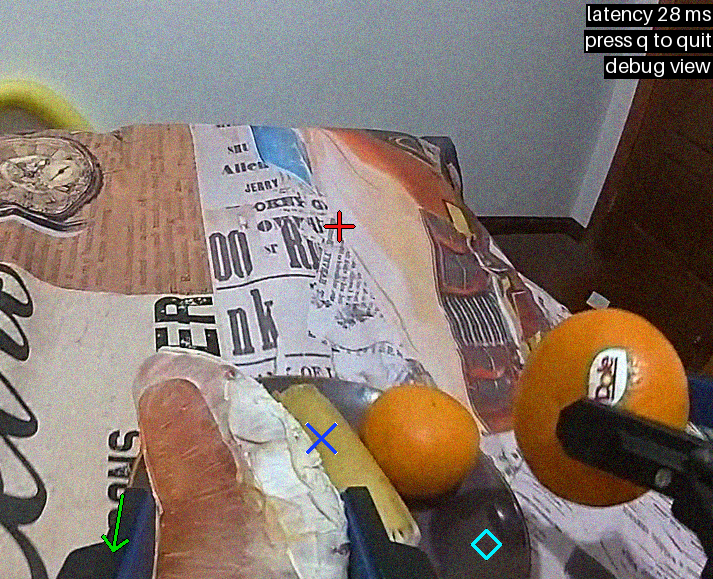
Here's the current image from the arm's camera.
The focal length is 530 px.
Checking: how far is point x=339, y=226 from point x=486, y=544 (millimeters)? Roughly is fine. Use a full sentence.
Going straight from point x=339, y=226 to point x=486, y=544 covers 291 mm.
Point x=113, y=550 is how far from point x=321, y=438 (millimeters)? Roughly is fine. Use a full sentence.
The distance of point x=321, y=438 from point x=113, y=550 is about 166 mm.
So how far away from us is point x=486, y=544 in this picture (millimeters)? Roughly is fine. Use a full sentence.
Point x=486, y=544 has a depth from the camera of 235 mm.
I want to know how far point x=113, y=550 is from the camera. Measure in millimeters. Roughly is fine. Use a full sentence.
In this image, the depth of point x=113, y=550 is roughly 80 mm.
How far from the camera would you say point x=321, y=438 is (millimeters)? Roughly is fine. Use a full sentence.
Looking through the camera, point x=321, y=438 is about 242 mm away.
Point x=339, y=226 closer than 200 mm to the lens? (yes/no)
No.
